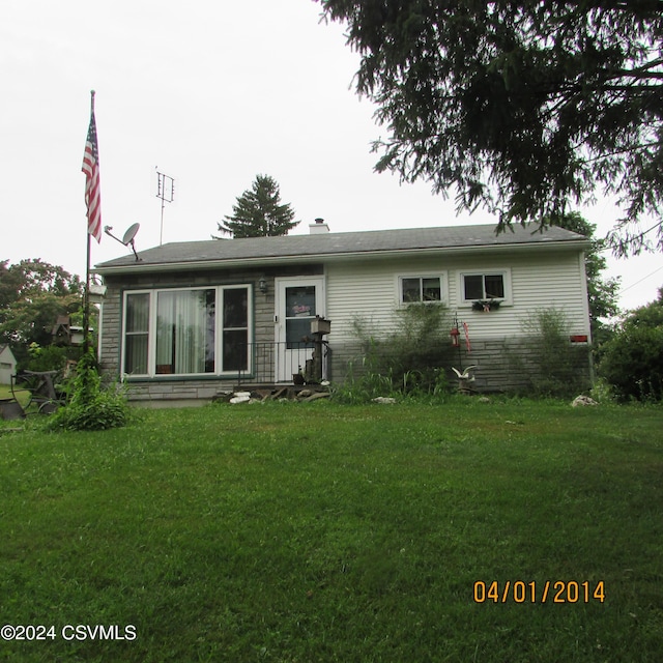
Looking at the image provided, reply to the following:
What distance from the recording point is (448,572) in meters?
2.45

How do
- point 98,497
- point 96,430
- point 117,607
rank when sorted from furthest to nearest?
point 96,430
point 98,497
point 117,607

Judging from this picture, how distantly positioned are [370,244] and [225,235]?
31438 mm

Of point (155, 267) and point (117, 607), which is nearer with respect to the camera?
point (117, 607)

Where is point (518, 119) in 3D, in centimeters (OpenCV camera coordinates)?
(137, -155, 384)

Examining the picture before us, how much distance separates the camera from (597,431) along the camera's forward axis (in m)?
5.32

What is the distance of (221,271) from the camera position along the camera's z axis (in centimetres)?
1045

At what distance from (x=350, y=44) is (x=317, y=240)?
819 cm

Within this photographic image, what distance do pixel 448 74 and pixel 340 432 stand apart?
10.7 ft

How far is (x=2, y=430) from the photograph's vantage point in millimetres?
6090

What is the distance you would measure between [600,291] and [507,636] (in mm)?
29971

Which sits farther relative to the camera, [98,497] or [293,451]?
[293,451]

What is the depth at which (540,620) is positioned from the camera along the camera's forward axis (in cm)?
212

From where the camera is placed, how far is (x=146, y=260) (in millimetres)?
10727

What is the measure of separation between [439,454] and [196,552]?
233 centimetres

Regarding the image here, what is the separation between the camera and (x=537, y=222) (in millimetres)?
4512

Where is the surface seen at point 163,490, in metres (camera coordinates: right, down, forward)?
(-1.11, 1.05, 3.45)

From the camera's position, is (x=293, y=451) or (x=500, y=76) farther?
(x=293, y=451)

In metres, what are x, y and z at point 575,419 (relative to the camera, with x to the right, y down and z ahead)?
(2.89, 1.04, 6.19)

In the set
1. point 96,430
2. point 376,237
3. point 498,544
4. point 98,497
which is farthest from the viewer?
point 376,237

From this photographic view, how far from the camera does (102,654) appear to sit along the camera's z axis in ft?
6.49

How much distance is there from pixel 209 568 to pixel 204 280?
848cm

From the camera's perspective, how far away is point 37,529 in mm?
2871
